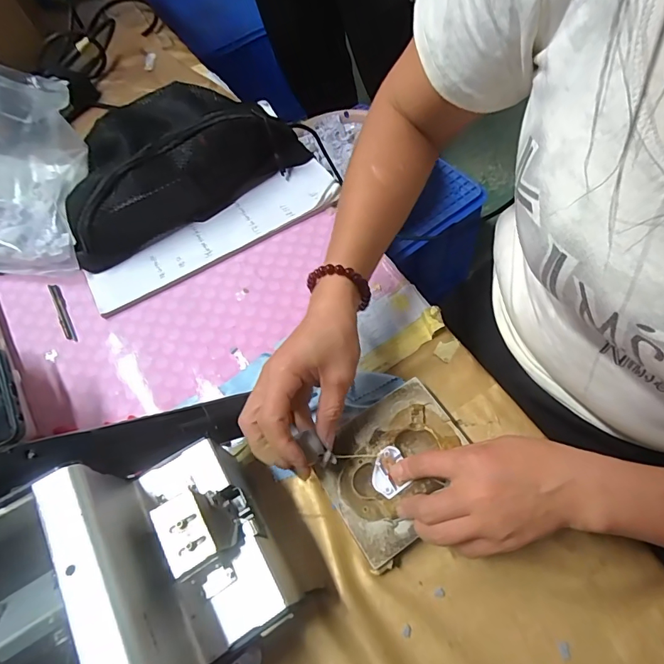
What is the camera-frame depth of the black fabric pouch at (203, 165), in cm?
49.3
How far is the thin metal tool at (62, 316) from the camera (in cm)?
45.9
